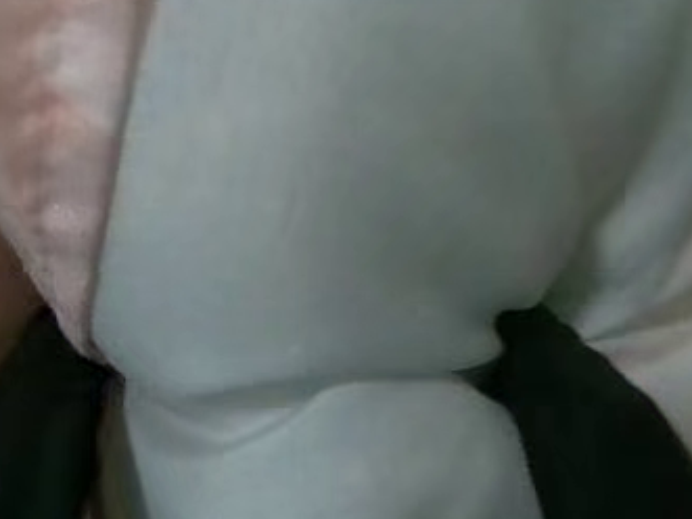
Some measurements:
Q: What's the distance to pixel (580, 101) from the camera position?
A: The depth is 75 mm.
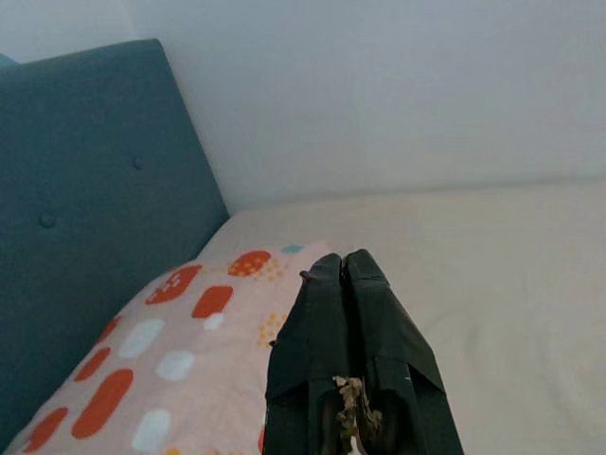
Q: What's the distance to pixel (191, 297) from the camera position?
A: The depth is 494 mm.
